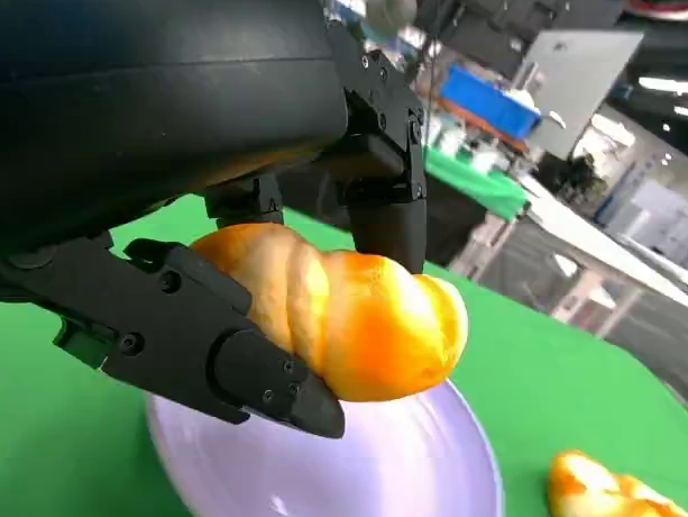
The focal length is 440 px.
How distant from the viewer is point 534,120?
3.281 feet

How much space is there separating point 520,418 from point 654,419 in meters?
0.232

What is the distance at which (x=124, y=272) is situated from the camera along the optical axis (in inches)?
3.10

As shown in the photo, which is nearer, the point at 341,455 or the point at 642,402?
the point at 341,455

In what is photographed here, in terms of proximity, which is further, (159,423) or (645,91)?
(645,91)

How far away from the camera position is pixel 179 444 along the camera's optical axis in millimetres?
176

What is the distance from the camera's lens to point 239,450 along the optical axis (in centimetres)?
20.3

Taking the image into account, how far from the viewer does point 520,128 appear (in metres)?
1.011

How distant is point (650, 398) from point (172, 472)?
550 millimetres

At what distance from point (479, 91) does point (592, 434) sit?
0.849m

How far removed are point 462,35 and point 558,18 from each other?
1.457ft

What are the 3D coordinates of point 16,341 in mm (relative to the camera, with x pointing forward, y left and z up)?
(203, 149, -38)

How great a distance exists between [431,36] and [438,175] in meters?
1.587

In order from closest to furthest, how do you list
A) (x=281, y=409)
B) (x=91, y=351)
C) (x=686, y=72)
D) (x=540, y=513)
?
(x=91, y=351), (x=281, y=409), (x=540, y=513), (x=686, y=72)

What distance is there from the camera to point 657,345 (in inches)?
111.89

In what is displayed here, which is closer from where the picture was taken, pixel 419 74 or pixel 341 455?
pixel 341 455

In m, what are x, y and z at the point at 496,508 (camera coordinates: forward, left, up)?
(0.211, -0.075, -0.123)

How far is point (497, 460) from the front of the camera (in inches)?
11.09

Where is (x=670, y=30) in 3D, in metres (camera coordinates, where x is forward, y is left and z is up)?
(4.592, -3.490, 2.443)

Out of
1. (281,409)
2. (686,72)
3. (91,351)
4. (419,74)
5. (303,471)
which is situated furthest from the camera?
(686,72)

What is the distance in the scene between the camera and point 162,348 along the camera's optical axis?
85mm

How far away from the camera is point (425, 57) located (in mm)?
2255

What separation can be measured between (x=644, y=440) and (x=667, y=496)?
75mm
